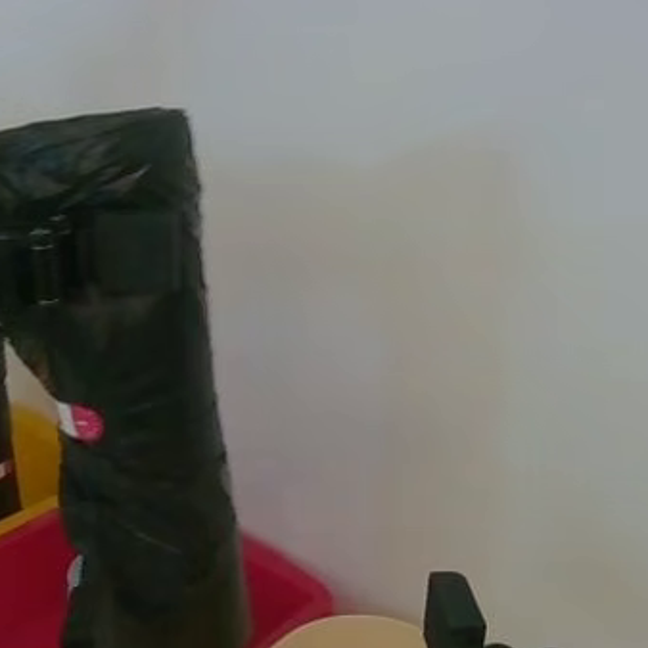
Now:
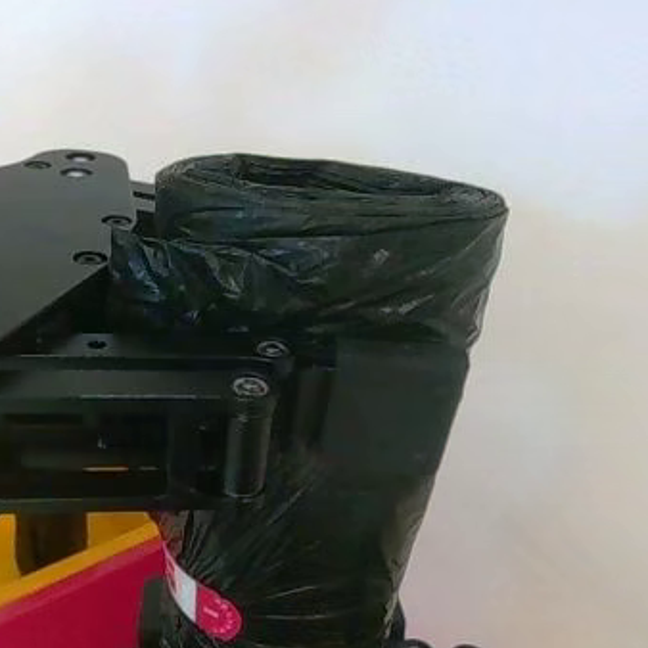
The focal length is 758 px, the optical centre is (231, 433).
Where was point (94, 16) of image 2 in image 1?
out of view
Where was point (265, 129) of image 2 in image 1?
hidden
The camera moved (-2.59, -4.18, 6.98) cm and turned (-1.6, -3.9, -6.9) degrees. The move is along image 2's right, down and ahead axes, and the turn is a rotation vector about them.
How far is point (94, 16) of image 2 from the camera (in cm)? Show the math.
Match in image 1: out of view, so can't triangulate
Depth by eye: about 40.8 cm
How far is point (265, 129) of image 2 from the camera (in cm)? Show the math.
Match in image 1: hidden, so can't triangulate
Depth by eye: about 33.9 cm
